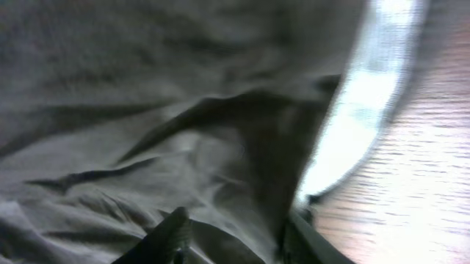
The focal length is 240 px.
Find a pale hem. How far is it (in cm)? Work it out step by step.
Pixel: (367, 110)
Edge pixels: (335, 94), (387, 114)
Span in pixels = √((387 - 335)² + (114 - 94)²) = 56 px
Physical span ≈ 2.3 cm
Depth = focal length × physical span / span in pixels = 240 × 2.3 / 56 = 9.9 cm
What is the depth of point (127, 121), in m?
0.140
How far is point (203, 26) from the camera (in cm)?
10.1
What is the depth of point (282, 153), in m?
0.121
